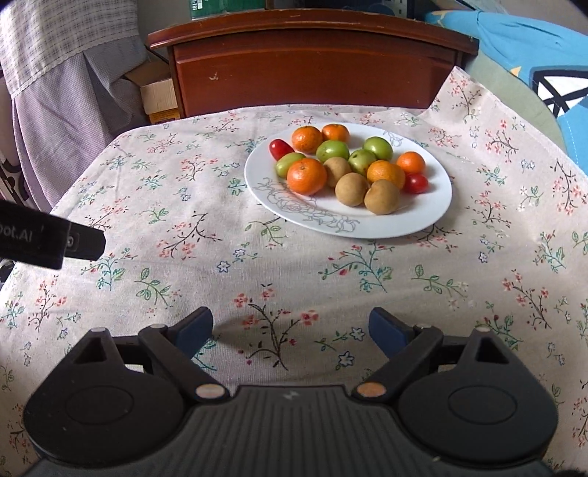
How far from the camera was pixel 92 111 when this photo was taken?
40.7cm

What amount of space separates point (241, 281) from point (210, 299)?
0.081 feet

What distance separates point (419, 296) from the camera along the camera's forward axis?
0.17 meters

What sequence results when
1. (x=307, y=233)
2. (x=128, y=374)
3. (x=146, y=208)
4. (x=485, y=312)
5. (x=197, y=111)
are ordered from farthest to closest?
(x=197, y=111)
(x=146, y=208)
(x=307, y=233)
(x=485, y=312)
(x=128, y=374)

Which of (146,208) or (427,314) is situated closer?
(427,314)

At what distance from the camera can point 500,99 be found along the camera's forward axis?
0.24 meters

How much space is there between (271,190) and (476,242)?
0.614 ft

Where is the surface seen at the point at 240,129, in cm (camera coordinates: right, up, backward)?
(-6.9, 16.4, -35.4)

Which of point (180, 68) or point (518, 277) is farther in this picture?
point (180, 68)

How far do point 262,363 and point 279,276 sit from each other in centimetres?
6.4

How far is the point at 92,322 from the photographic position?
15.8 cm

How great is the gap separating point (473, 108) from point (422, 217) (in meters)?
0.25

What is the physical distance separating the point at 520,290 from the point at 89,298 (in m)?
0.35

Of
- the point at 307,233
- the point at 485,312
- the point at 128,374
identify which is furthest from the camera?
the point at 307,233

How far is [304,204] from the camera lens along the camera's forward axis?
22.4 cm

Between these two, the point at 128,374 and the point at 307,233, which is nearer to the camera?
the point at 128,374

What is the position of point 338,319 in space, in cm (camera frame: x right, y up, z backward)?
(3.0, -4.5, -16.1)

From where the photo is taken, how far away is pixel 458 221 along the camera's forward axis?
0.22 metres

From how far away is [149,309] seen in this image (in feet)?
0.55

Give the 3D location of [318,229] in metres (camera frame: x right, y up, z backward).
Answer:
(0.020, 0.012, -0.194)

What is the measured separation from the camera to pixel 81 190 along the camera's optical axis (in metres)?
0.28

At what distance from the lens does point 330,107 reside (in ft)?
1.25

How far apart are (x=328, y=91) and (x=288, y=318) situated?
351 mm
